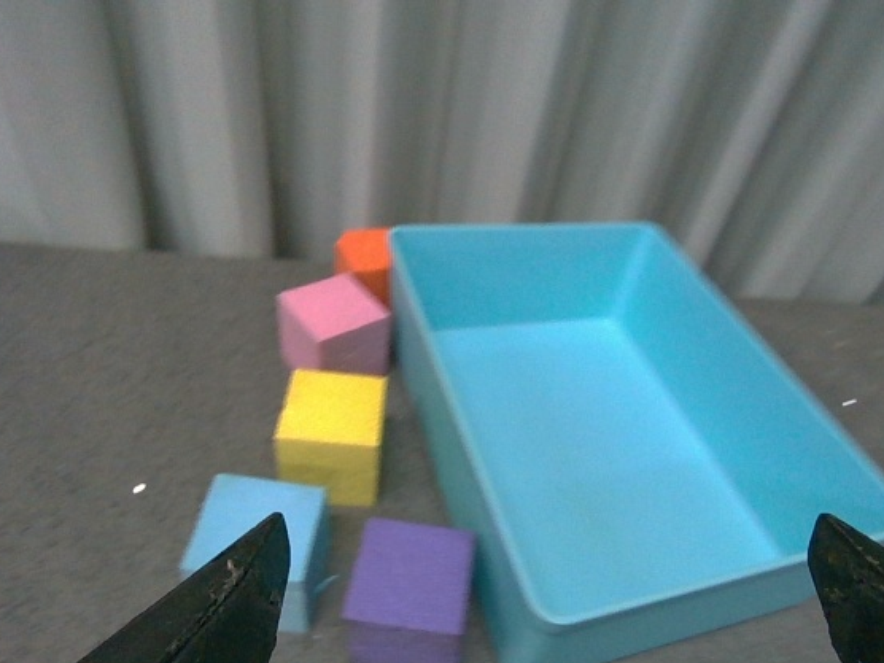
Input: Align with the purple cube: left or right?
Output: Left.
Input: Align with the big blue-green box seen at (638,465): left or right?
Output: Right.
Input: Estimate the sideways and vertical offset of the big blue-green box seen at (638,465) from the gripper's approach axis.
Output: 10.7 cm right / 22.2 cm down.
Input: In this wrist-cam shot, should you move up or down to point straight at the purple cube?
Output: Down.
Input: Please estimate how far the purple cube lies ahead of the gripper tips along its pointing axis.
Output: ~13.6 cm.
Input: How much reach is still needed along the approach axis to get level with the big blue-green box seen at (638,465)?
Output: ~31.4 cm.
